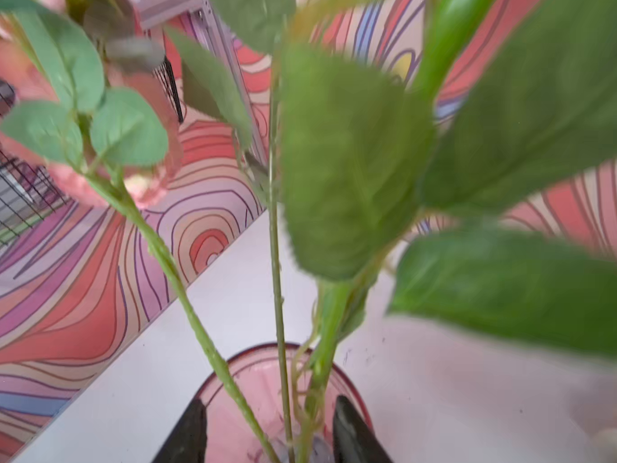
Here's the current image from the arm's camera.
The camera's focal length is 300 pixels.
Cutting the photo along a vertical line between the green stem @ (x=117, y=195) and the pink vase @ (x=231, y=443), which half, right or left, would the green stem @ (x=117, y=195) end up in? Left
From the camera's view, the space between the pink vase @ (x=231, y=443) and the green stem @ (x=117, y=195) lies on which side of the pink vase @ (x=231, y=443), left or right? Left
